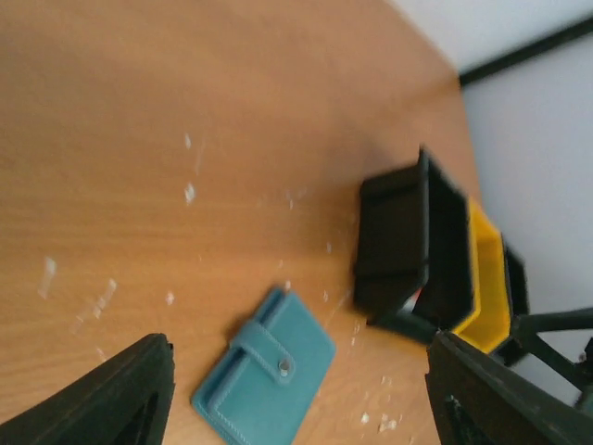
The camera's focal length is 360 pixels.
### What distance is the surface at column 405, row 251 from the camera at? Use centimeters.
It's 32.9 centimeters away.

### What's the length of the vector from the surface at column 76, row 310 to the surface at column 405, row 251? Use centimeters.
Best guess: 25.8 centimeters.

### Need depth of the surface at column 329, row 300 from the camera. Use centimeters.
33.3 centimeters.

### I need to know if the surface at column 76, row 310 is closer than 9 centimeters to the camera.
no

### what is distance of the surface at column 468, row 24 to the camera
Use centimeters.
68.3 centimeters from the camera.

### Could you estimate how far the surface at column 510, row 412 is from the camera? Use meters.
I'd say 0.063 meters.

